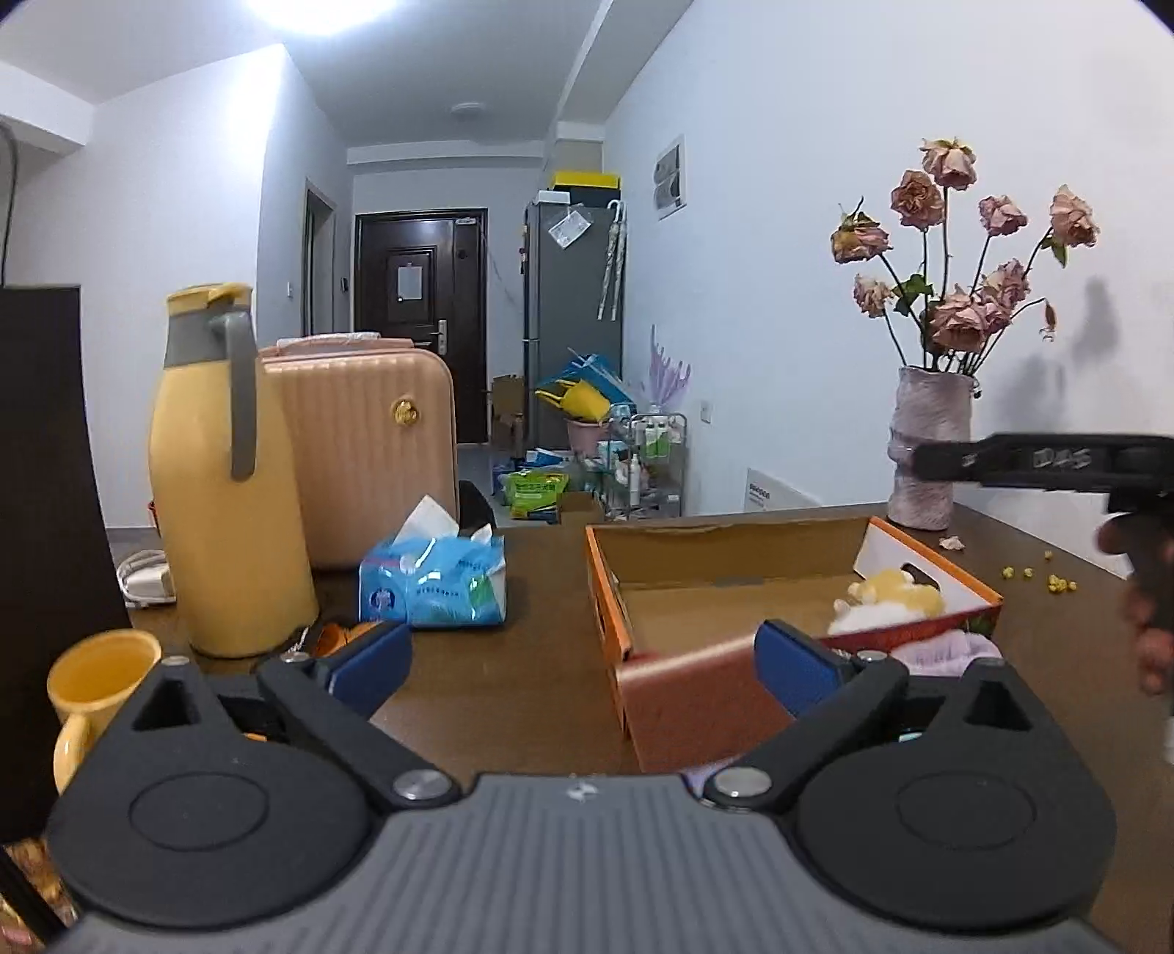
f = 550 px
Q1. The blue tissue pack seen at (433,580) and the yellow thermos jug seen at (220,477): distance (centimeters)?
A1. 20.3cm

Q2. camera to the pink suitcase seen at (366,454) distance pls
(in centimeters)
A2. 52.9cm

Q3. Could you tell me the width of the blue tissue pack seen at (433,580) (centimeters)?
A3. 12.9cm

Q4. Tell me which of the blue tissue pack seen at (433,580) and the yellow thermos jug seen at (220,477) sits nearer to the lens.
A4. The yellow thermos jug

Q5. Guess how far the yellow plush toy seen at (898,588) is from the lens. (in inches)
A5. 16.6in

